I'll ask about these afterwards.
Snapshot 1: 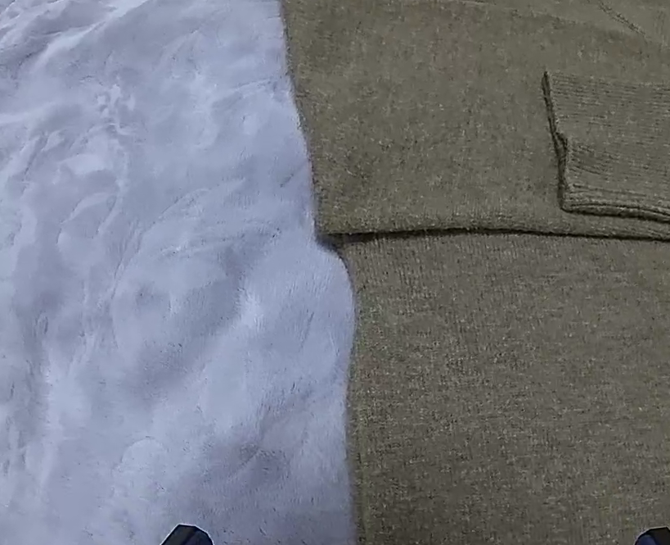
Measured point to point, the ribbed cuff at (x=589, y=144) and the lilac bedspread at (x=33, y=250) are 0.26 metres apart.
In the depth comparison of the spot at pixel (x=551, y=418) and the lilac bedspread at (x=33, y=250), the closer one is the spot at pixel (x=551, y=418).
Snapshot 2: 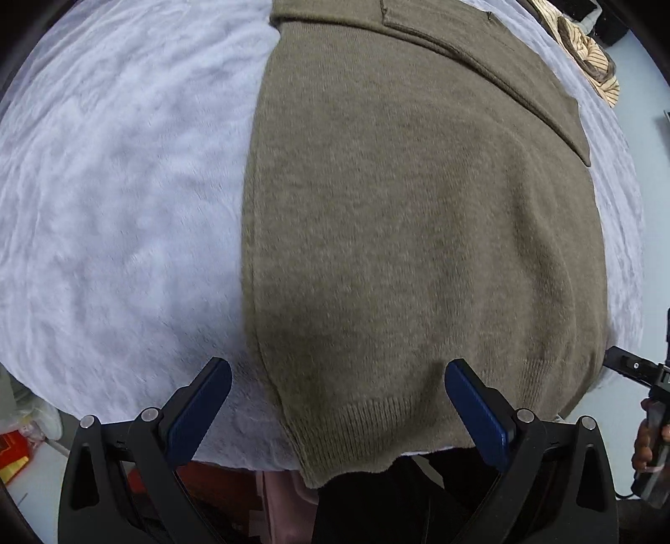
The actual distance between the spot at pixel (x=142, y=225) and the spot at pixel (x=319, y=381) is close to 0.13 metres.
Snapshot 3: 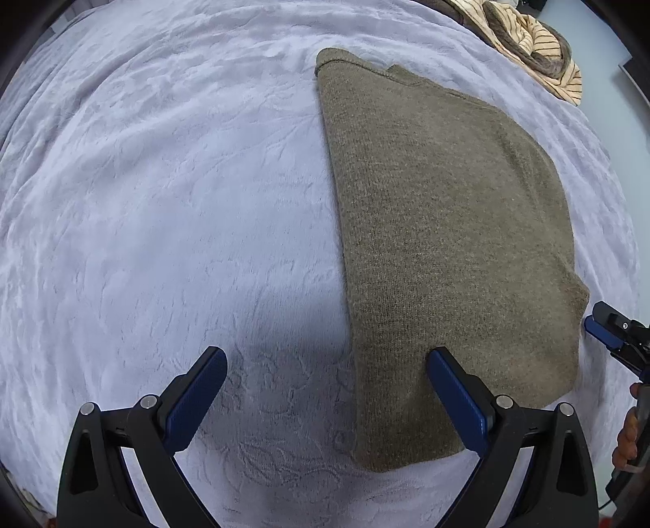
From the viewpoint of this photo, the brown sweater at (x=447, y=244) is 0.12 metres away.
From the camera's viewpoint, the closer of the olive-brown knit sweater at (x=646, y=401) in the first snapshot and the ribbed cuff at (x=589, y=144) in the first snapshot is the olive-brown knit sweater.
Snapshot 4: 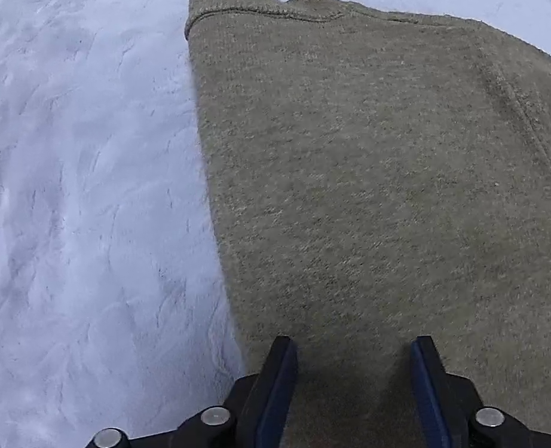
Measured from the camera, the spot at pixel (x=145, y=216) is 0.17 metres away.
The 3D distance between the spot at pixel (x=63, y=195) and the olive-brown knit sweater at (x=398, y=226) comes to 0.17 metres.
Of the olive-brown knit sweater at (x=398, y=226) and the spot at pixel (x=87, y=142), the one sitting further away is the spot at pixel (x=87, y=142).
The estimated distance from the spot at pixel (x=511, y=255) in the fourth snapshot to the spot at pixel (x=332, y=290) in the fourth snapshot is 0.09 metres.
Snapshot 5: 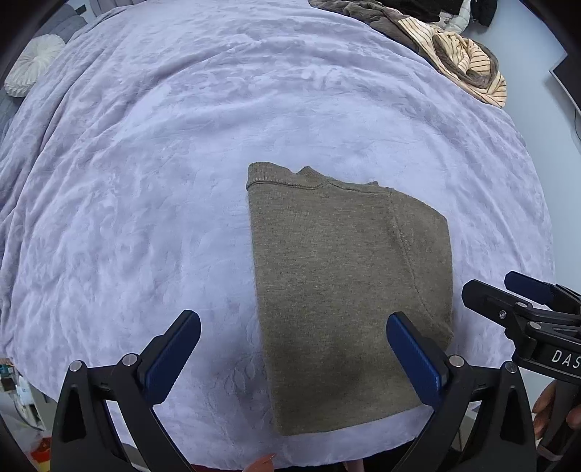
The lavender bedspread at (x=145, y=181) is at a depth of 0.25 metres.
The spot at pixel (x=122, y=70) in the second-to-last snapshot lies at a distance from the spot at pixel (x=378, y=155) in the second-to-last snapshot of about 0.15 metres.
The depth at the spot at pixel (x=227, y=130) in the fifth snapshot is 0.27 metres.
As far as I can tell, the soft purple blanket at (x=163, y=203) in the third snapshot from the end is 0.14 metres from the camera.
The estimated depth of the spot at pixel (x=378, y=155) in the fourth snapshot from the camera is 0.16 metres.
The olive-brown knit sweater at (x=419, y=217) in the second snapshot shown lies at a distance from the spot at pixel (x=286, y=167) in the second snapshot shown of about 0.07 metres.
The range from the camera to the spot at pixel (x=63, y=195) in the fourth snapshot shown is 0.18 metres.
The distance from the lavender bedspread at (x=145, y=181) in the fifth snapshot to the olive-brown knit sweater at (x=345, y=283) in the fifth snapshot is 0.29 metres.
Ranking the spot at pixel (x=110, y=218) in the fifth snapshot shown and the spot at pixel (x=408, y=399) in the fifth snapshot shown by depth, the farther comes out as the spot at pixel (x=110, y=218) in the fifth snapshot shown.
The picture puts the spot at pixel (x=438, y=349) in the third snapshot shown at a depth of 0.10 metres.
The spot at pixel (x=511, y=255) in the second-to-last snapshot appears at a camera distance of 0.15 metres.
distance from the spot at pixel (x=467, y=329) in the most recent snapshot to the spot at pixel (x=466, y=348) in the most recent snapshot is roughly 0.03 metres
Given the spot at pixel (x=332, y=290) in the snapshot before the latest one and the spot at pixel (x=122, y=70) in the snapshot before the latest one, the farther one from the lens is the spot at pixel (x=122, y=70) in the snapshot before the latest one.
